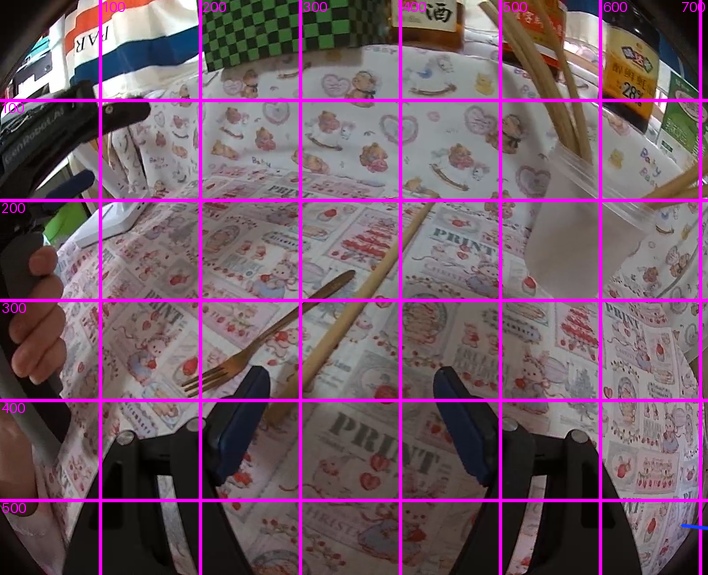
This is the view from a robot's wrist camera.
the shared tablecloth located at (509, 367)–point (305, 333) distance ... 120 millimeters
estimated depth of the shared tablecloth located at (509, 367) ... 134 millimeters
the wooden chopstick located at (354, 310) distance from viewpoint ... 160 millimeters
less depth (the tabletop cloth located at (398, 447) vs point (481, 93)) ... The tabletop cloth located at (398, 447)
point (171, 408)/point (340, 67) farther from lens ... Point (340, 67)
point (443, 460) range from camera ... 105 millimeters
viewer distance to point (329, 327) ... 151 millimeters
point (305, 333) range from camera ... 152 millimeters
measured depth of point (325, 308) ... 163 millimeters
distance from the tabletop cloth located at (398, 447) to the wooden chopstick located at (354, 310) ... 81 millimeters
